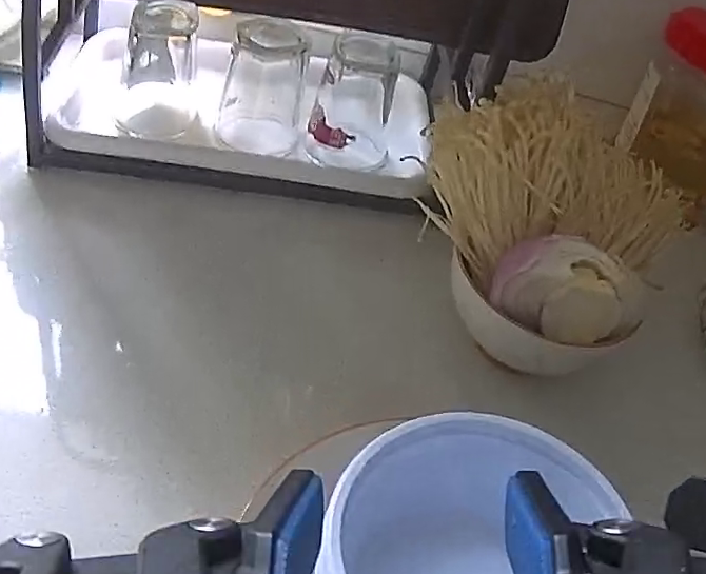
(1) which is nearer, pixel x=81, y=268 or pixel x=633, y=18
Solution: pixel x=81, y=268
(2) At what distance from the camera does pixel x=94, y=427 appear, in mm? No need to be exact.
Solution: 385
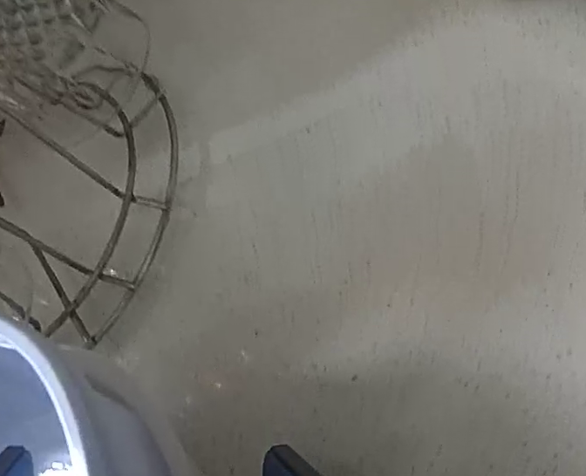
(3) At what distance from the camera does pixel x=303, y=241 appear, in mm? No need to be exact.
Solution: 212
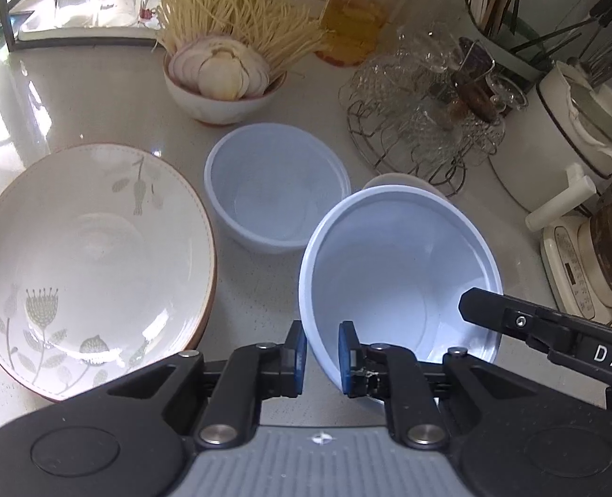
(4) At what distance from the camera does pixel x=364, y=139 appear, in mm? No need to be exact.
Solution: 381
